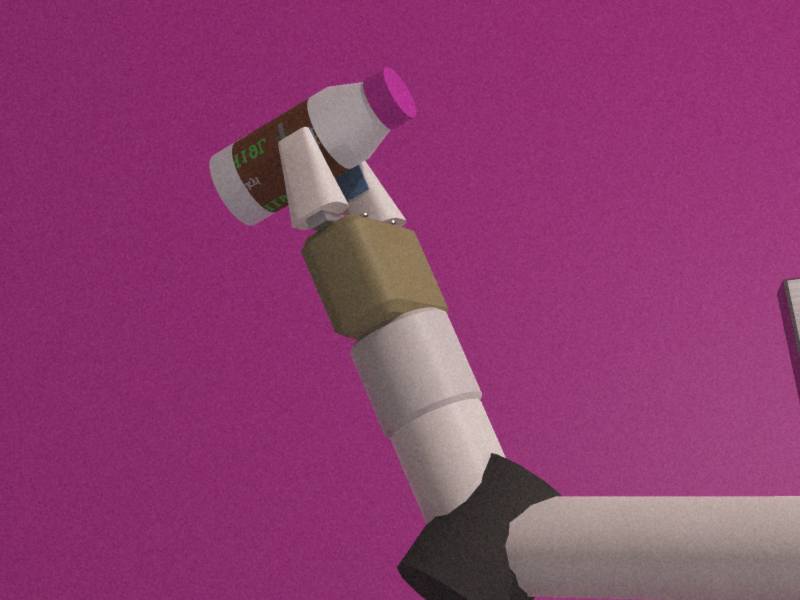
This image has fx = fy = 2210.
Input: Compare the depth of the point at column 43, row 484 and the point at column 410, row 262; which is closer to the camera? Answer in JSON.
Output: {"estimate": "point at column 410, row 262"}
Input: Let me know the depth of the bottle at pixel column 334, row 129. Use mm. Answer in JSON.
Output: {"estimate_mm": 1136}
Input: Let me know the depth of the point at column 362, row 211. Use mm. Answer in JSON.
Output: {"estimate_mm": 1174}
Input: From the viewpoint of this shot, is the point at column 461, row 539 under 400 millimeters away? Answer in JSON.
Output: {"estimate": false}
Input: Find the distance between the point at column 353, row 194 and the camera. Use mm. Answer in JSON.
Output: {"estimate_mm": 1175}
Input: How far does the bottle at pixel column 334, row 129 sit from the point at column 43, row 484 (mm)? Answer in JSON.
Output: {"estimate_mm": 1052}
